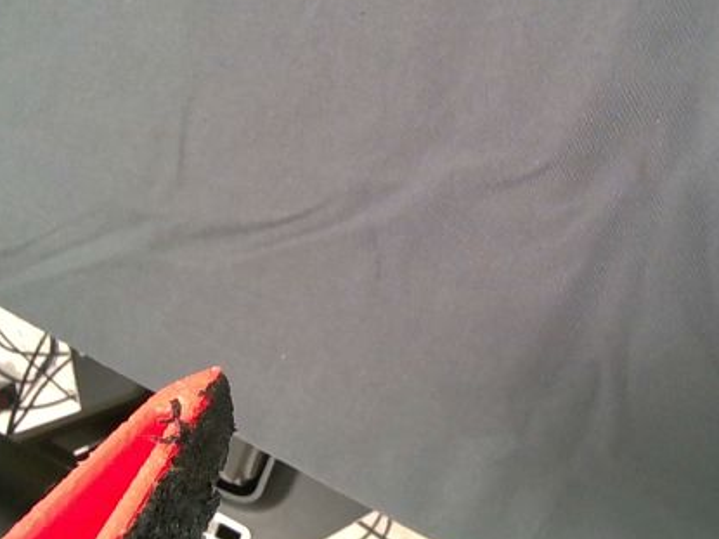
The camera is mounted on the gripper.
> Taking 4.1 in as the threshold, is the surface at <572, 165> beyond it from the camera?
yep
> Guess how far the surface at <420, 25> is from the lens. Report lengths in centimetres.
19.8 cm
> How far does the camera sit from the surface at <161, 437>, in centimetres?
8.1 cm
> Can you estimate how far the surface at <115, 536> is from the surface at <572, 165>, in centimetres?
16.3 cm
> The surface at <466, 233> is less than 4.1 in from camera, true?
nope
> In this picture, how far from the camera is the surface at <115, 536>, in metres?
0.069 m
